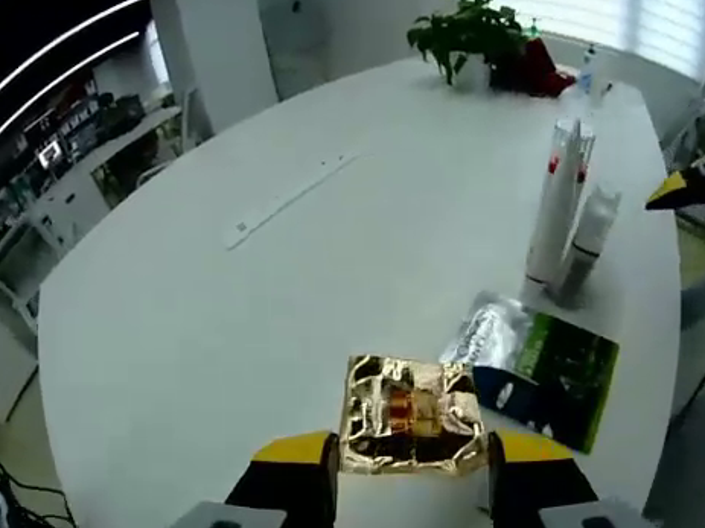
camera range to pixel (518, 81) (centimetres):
82.4
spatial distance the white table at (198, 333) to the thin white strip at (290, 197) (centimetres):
26.9
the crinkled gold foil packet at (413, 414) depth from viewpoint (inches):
4.7
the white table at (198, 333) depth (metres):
0.351
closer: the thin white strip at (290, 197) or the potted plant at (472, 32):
thin white strip
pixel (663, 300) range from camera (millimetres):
246
